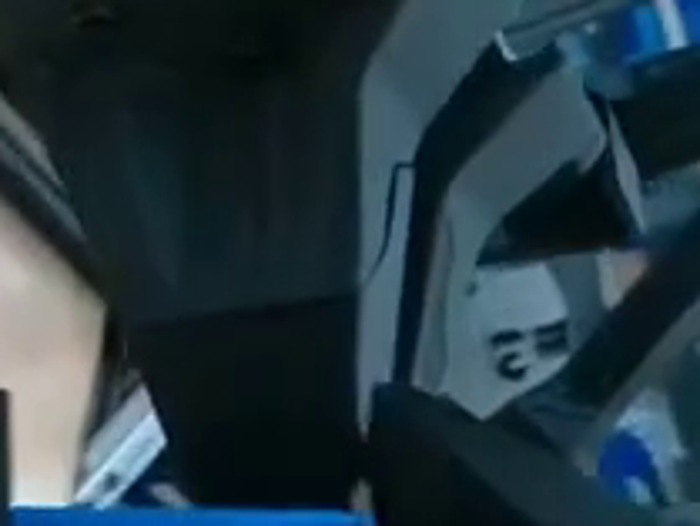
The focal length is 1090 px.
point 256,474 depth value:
11.2 cm
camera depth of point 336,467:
11.1 cm
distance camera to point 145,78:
12.1 cm
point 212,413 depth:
11.2 cm
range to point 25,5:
12.2 cm
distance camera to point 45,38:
12.2 cm
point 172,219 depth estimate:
11.6 cm
